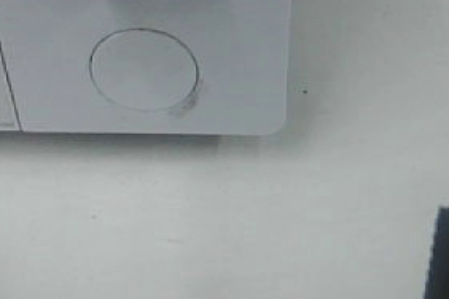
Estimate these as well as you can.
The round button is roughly 3.5 cm across.
